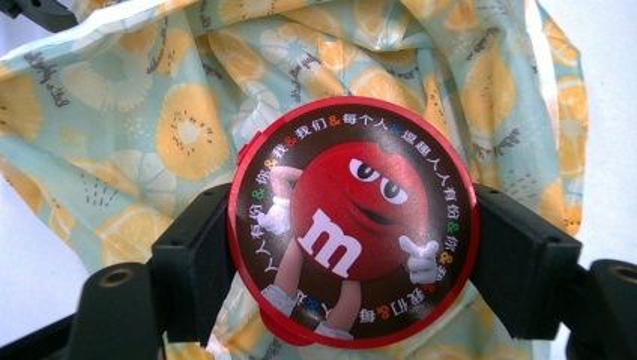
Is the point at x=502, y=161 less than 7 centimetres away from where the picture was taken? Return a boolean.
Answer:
false
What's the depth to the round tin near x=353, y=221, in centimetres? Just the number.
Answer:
8.3
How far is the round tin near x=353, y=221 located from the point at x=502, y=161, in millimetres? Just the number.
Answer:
102
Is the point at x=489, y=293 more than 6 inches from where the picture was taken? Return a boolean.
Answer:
false
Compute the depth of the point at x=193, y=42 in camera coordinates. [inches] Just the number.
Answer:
6.0
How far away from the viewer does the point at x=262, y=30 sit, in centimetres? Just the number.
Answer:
17.9
